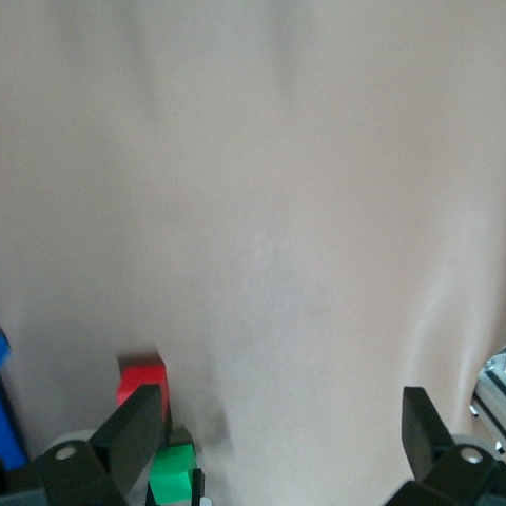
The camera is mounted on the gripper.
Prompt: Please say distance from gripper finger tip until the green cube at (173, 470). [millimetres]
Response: About 301mm.

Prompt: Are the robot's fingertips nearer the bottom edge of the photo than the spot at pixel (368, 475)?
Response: No.

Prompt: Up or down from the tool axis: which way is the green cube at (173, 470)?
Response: Down.

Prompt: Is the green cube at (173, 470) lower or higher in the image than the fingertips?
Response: Lower.

